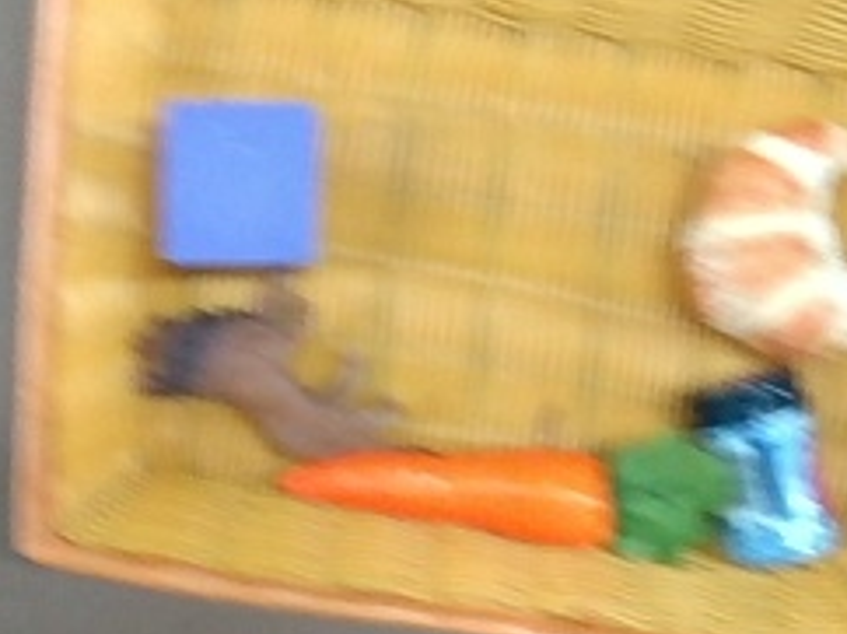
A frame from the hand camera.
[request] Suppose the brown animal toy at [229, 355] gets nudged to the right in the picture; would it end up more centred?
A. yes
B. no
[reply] A
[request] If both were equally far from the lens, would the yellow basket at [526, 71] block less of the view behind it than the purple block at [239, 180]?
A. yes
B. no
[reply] B
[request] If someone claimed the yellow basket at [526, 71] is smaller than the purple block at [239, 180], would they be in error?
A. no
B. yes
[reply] B
